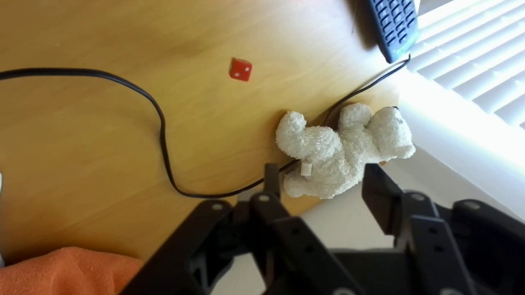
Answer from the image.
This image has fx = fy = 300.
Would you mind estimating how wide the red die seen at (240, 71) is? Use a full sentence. To grasp the red die seen at (240, 71), the gripper must open about 2.2 centimetres.
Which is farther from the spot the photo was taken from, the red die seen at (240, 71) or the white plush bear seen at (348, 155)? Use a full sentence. Between the red die seen at (240, 71) and the white plush bear seen at (348, 155), the one lying at greater depth is the white plush bear.
